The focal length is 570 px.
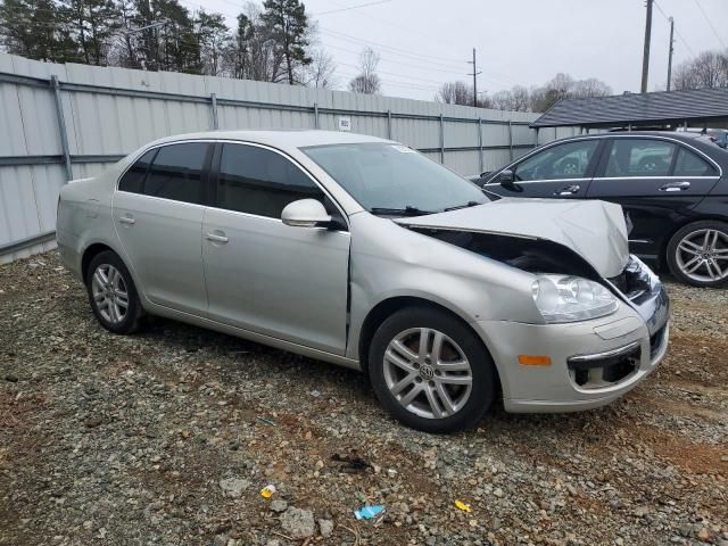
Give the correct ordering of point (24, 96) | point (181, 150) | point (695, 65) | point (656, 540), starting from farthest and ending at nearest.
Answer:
point (695, 65) > point (24, 96) > point (181, 150) > point (656, 540)

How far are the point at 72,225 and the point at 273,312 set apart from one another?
224 centimetres

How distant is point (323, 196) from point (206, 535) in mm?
1844

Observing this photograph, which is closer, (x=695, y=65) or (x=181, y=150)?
(x=181, y=150)

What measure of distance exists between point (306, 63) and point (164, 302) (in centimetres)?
4079

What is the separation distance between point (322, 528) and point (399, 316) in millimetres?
1081

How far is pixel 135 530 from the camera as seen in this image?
2348mm

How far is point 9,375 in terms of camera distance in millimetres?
3766

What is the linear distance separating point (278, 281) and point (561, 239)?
160cm

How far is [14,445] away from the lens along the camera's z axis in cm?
298

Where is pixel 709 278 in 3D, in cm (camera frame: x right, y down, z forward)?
(355, 5, 589)

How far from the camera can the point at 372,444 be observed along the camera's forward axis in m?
2.93

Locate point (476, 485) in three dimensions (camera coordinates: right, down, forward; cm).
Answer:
(51, 96, 260)

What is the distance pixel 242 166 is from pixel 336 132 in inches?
32.4

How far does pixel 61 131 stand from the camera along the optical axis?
7.23 meters

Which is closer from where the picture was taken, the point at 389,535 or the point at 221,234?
the point at 389,535

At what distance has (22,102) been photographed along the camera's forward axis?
262 inches

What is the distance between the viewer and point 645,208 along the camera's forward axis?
6070mm

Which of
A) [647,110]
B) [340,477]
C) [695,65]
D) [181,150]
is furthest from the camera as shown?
[695,65]

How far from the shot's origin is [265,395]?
3.50 m

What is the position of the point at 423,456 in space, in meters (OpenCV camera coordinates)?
(0.29, 0.90, 2.80)

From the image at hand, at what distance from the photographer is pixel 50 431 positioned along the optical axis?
3105 millimetres
